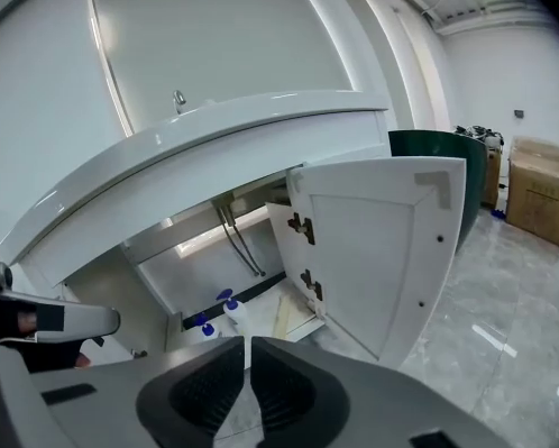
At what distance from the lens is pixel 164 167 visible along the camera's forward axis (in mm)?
236

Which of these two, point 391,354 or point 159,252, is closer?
point 391,354

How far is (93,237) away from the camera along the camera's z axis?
0.190 metres

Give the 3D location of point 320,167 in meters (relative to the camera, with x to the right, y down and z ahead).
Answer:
(0.068, -0.092, 0.277)

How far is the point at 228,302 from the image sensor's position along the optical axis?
424 mm

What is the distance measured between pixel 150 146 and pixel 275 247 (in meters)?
0.766

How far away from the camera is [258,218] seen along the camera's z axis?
84.8 cm

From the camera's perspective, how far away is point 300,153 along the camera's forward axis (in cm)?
34.7

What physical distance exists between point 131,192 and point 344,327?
55.1 centimetres

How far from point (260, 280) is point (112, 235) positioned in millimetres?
790

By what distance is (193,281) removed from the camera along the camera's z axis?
2.399ft

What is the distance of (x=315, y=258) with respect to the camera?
406 mm

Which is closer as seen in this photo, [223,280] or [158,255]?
[158,255]

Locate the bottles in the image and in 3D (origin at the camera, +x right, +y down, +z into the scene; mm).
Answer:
[236, 313], at (-113, 242, 407)

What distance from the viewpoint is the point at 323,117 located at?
14.05 inches

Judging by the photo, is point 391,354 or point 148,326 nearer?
point 391,354

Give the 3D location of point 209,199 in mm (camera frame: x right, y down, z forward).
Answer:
(-124, -47, 289)

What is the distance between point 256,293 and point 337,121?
0.863 metres
